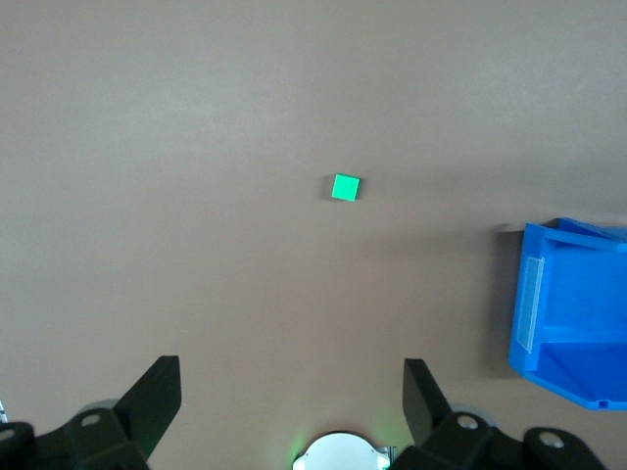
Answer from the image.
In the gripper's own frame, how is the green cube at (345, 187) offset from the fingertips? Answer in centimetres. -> 5.3 right, 10.4 up, 42.2 forward
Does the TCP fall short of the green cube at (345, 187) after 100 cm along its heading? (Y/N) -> N
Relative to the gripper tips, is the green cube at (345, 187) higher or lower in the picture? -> higher
